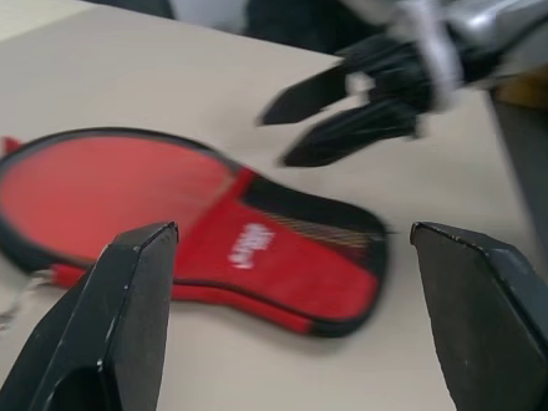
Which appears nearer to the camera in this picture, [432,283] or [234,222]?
[432,283]

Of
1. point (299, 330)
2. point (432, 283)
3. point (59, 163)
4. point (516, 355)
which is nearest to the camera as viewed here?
point (516, 355)

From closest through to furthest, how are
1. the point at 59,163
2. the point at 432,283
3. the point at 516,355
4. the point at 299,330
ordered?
the point at 516,355 → the point at 432,283 → the point at 299,330 → the point at 59,163

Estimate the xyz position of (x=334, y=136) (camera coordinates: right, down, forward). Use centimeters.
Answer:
(3.3, -3.9, 27.7)

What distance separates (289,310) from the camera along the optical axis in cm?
26.1

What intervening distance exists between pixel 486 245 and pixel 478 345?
16 mm

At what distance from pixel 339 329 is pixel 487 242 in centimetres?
18.5

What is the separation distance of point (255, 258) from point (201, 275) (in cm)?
3.6

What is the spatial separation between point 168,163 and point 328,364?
0.197 meters

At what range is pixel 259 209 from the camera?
33.6 cm

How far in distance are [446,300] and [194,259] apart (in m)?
0.209

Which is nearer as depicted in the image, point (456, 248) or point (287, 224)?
point (456, 248)

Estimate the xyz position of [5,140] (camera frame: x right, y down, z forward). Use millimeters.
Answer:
(-210, -51, 376)

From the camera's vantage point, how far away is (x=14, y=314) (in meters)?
0.252

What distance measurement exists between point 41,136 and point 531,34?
1.214 ft

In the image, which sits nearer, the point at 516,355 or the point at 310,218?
the point at 516,355

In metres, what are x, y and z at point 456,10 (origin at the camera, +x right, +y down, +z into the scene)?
(0.108, -0.116, 0.293)

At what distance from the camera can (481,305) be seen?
0.077m

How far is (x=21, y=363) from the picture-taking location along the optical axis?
0.199 ft

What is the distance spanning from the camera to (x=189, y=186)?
1.156 feet

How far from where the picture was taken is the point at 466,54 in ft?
0.957

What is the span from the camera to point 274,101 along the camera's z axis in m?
0.363

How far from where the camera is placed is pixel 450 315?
89mm
